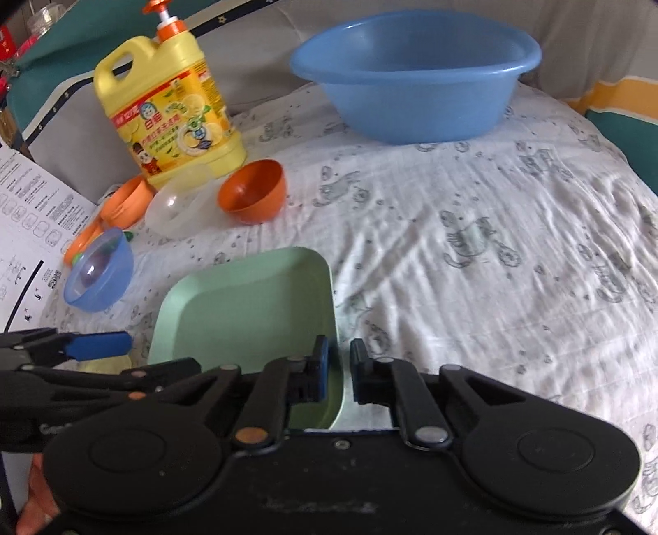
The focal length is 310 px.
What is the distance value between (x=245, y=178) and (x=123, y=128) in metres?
0.205

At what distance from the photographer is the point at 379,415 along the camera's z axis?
0.141 meters

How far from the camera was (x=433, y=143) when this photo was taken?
10.82 inches

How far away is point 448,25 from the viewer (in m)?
0.296

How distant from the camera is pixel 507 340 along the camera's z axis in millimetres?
149

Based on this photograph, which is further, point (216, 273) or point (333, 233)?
point (333, 233)

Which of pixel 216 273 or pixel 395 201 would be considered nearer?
pixel 216 273

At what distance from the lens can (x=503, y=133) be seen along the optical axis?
0.263m

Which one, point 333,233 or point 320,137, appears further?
point 320,137

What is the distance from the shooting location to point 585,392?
114 mm

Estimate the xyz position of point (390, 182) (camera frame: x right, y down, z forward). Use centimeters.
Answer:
(4.3, -7.7, 25.6)

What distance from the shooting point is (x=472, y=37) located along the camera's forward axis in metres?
0.284

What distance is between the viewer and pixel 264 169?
274 mm

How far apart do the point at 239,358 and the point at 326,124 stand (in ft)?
1.019

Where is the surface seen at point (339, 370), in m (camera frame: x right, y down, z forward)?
(0.000, 0.050, 0.150)

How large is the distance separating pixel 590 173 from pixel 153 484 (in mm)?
344

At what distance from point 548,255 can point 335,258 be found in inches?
6.02

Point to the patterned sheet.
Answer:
[473, 247]
